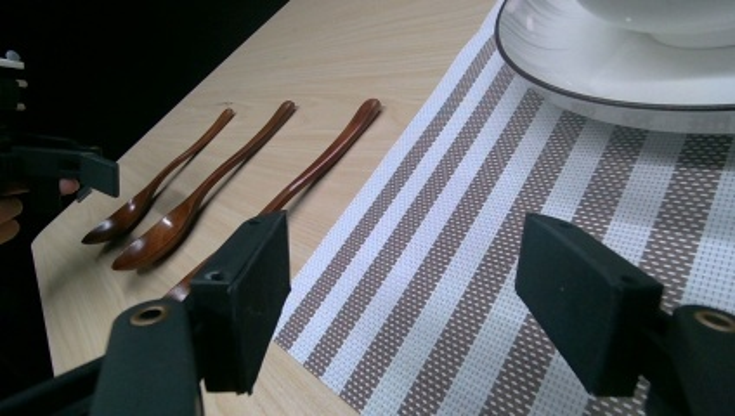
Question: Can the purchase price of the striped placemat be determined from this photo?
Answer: No, the photo does not show what the placemat cost.

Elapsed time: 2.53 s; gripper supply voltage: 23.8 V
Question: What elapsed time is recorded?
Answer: 2.53 s

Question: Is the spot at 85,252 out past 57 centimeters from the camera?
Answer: no

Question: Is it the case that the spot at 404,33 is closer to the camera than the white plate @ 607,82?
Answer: no

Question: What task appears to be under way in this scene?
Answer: The scene suggests that a table setting is being arranged or handled with grippers, although the exact task is not certain.

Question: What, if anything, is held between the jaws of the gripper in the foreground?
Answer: The foreground gripper's jaws are open and do not appear to be holding anything.

